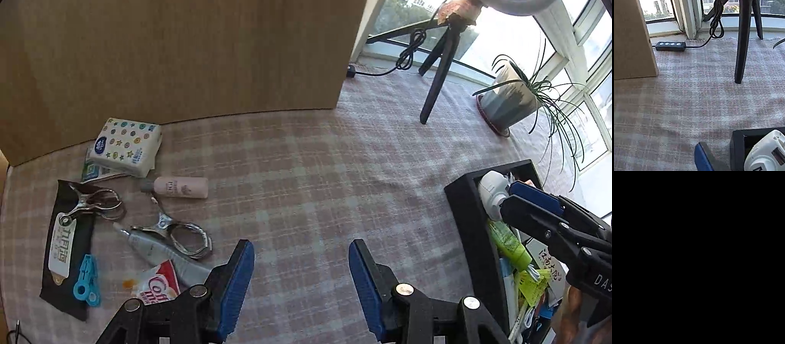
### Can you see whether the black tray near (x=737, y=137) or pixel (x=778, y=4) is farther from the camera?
Pixel (x=778, y=4) lies farther out.

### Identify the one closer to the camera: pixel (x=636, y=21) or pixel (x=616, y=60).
Pixel (x=636, y=21) is closest.

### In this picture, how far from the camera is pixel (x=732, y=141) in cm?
Maybe 21.7 cm.

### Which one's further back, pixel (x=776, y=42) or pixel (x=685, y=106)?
That would be pixel (x=776, y=42).

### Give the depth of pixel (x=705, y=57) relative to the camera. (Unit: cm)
It's roughly 36.1 cm from the lens.

